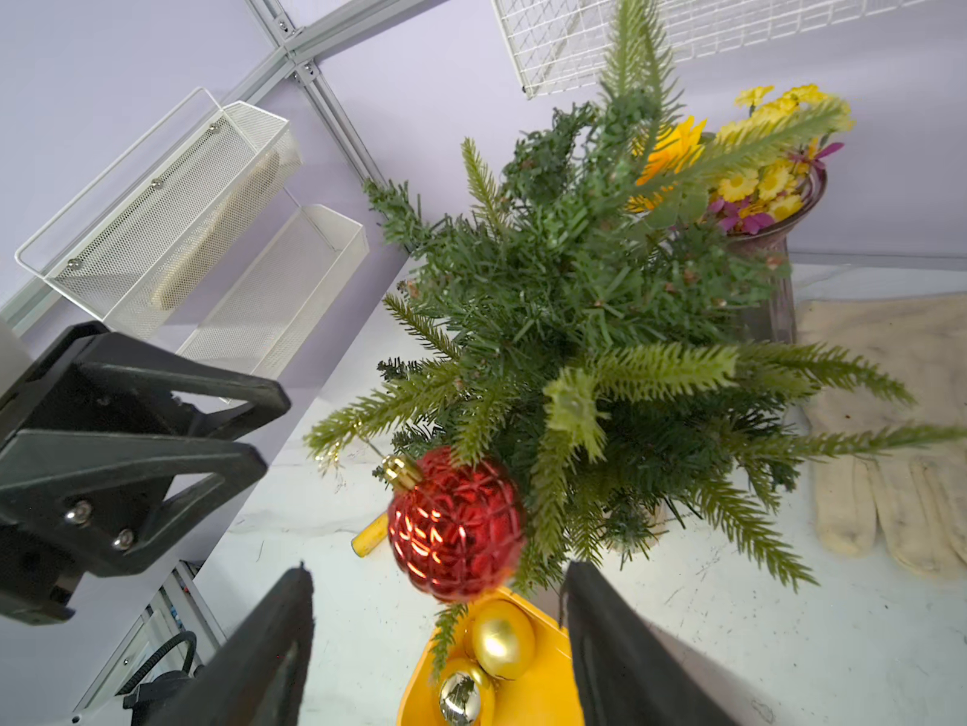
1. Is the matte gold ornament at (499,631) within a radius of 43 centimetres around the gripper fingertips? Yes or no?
Yes.
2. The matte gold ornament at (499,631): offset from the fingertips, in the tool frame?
5.8 centimetres right / 28.5 centimetres down / 16.5 centimetres forward.
